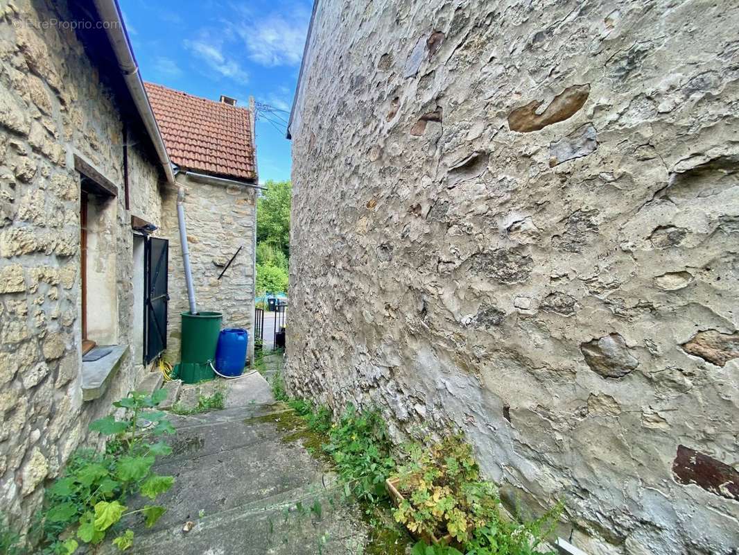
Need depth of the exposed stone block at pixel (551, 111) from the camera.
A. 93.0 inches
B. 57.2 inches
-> B.
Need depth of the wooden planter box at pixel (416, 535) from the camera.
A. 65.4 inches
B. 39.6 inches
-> A.
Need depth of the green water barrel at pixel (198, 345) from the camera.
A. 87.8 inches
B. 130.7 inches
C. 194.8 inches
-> C.
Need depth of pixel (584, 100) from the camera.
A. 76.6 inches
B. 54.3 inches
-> B.
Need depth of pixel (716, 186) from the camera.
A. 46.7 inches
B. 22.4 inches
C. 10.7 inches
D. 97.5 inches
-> A.
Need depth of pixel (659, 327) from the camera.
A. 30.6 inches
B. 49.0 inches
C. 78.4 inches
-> B.
